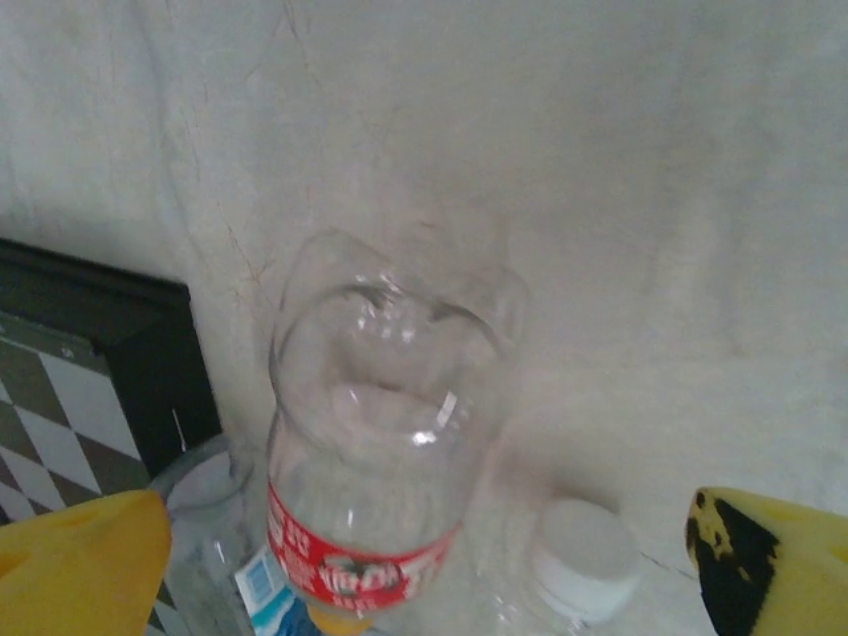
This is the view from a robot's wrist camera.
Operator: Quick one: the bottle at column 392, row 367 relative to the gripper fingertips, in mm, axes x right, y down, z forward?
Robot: -7, -25, 15
